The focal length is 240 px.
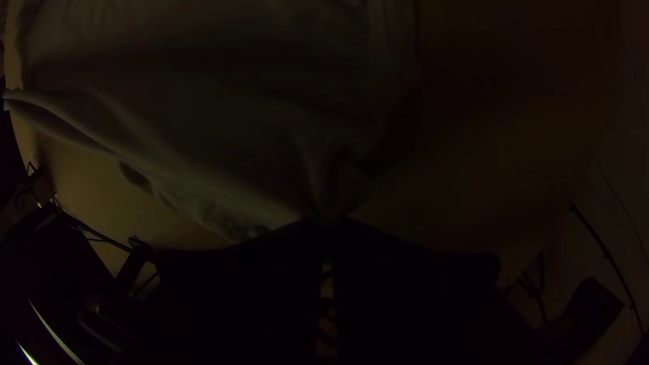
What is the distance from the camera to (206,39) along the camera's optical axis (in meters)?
0.11

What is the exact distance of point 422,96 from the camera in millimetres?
145

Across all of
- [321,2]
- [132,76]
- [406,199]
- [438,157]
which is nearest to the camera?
[321,2]

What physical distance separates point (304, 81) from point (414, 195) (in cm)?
13.2

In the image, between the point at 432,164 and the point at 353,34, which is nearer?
the point at 353,34

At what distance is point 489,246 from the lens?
0.781 ft

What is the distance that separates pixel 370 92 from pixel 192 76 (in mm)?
103

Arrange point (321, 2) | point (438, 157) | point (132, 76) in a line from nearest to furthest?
point (321, 2) → point (132, 76) → point (438, 157)

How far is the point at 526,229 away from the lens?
0.733 feet

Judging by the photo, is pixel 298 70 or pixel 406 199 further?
pixel 406 199

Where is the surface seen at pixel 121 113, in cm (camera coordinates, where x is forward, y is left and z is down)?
(12.2, 14.6, -4.4)

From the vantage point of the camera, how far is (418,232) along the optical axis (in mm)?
221

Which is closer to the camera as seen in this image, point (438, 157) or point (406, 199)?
point (438, 157)

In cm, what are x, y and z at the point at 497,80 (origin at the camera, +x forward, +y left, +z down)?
(13.0, -12.6, -7.0)

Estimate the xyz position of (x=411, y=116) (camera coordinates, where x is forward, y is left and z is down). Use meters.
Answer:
(0.154, -0.060, -0.044)

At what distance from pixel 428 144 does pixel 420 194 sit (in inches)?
1.84

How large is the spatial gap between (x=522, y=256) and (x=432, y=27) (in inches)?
13.62

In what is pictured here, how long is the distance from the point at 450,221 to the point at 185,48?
0.843ft

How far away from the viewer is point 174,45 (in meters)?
0.11

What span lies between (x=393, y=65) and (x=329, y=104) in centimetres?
3.9

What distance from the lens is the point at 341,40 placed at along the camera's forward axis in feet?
0.34

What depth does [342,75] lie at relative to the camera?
0.375 ft

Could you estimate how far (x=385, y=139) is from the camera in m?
0.16
